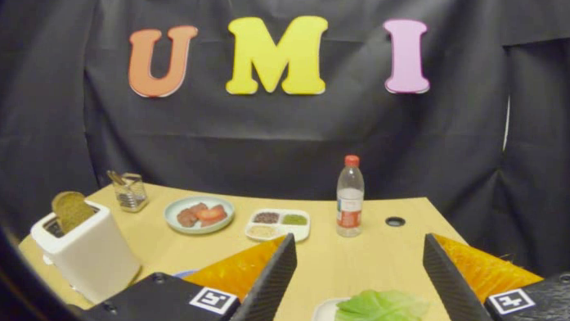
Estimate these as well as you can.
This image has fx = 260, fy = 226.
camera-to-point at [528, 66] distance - 55.8 cm.
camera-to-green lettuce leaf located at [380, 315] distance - 34.3 cm.
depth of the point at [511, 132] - 70.2 cm.
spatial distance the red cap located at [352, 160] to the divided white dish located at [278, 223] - 28.3 cm.
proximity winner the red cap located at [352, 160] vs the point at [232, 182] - The red cap located at [352, 160].
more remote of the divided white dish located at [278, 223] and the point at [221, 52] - The point at [221, 52].
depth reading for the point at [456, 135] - 81.1 cm.
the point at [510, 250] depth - 68.8 cm.
